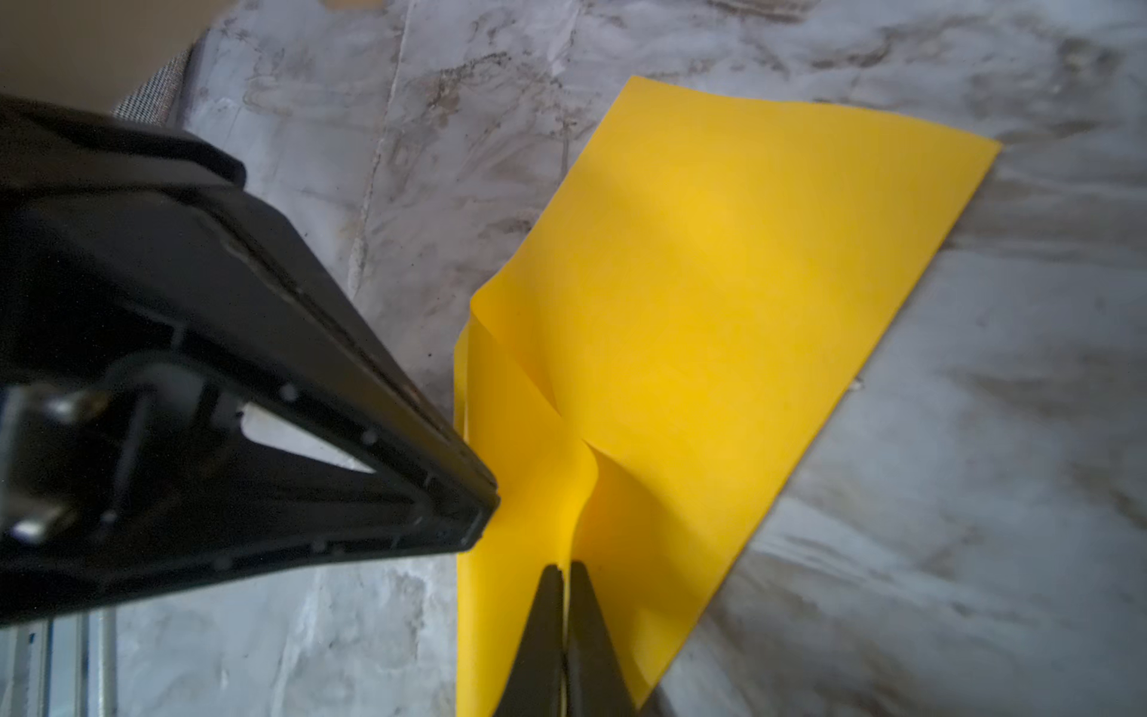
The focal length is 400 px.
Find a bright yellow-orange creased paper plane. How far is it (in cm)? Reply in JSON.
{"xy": [678, 322], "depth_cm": 10.3}
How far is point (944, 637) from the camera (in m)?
0.071
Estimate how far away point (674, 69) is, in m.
0.128
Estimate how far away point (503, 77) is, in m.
0.161
